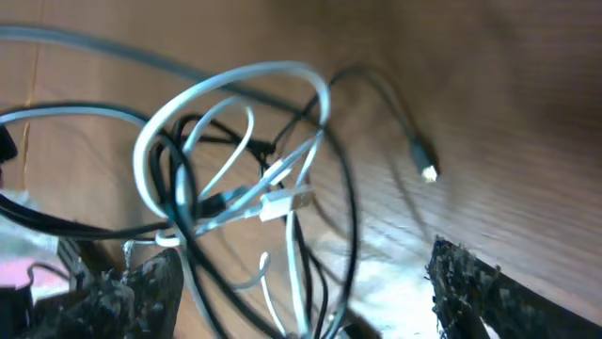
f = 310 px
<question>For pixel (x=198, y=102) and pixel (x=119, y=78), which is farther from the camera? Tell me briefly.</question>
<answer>Pixel (x=119, y=78), I'd say.</answer>
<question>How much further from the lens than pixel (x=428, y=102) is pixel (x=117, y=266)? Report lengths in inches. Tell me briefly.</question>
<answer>Pixel (x=117, y=266) is 9.7 inches farther back.</answer>
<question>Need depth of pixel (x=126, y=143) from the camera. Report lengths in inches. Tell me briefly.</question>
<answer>The depth is 16.3 inches.</answer>
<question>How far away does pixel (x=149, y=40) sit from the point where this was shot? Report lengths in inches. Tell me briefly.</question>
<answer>It's 15.0 inches away.</answer>
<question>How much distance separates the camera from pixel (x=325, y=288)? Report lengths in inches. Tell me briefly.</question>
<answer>Around 8.6 inches.</answer>
